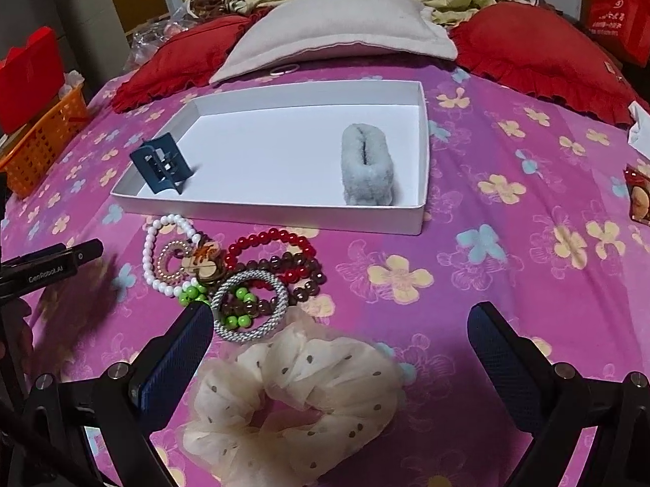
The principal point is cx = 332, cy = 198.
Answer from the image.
camera frame is x right, y down, z forward. where is the cream polka-dot scrunchie, in millimeters?
(-24, 99, 142)
Can you work out the 3D position of the grey fuzzy clip relative to the camera? Please use x right, y down, z forward and give the numbers in millimeters.
(23, -38, 221)
